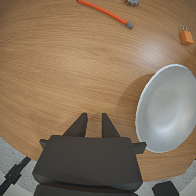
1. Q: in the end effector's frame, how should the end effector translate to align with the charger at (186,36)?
Jog 19 cm to the right and 16 cm up.
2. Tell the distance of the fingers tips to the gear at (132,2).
Around 22 cm to the gear at (132,2).
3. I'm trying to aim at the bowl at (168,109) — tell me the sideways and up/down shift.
That's 14 cm to the right and 1 cm up.
